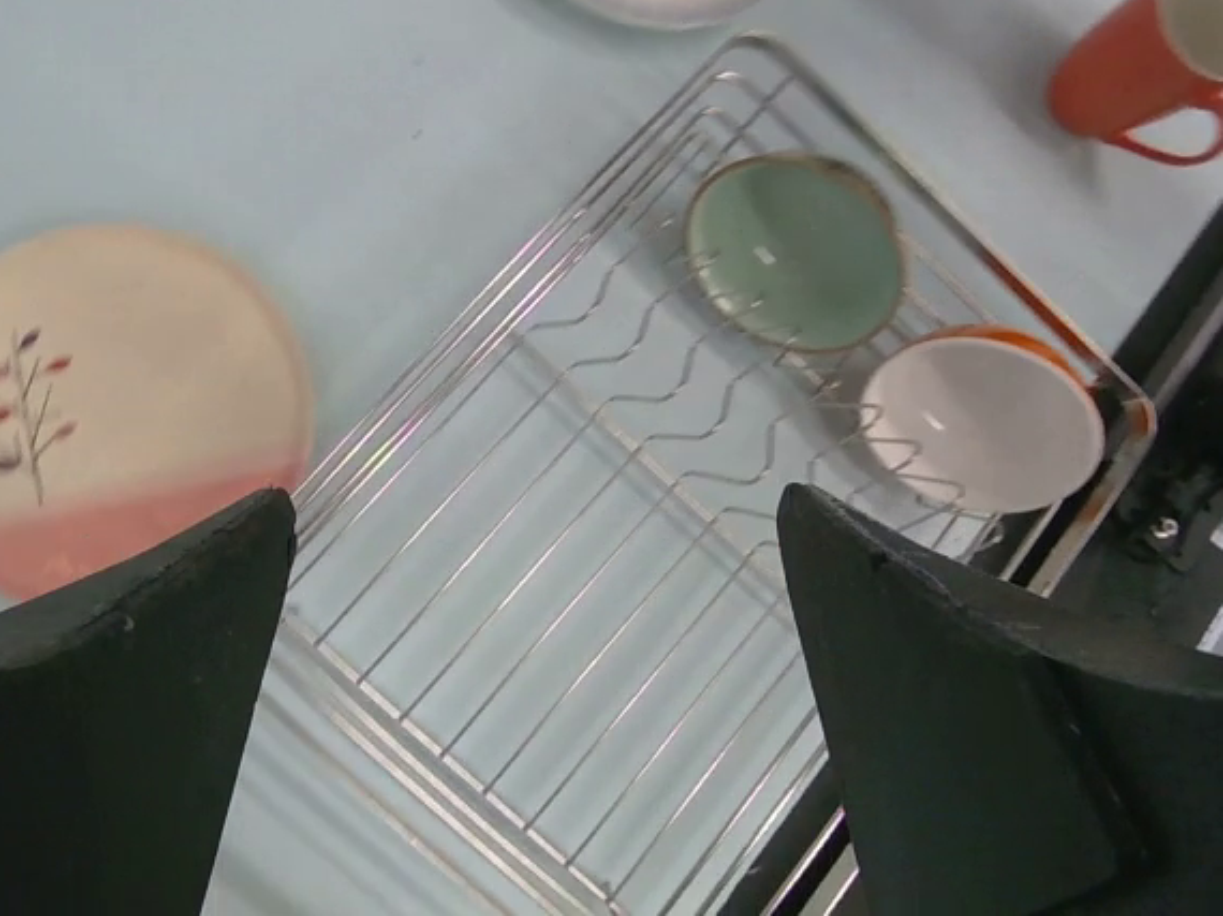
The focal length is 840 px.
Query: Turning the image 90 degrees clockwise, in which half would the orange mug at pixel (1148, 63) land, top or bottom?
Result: bottom
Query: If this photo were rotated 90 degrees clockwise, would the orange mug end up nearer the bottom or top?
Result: bottom
